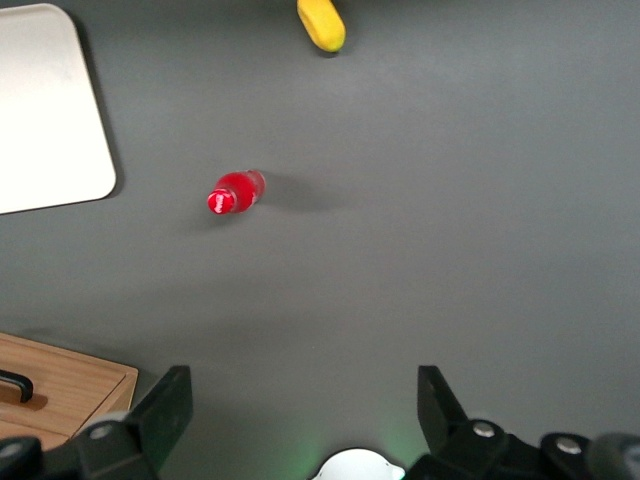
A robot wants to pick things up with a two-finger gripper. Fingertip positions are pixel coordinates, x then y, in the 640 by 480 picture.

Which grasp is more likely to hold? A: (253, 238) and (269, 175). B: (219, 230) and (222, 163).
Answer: B

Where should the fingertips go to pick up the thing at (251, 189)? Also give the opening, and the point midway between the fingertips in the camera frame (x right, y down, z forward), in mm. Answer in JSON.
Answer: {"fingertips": [[223, 229], [238, 166]], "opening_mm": 76, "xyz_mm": [-109, -49, 449]}

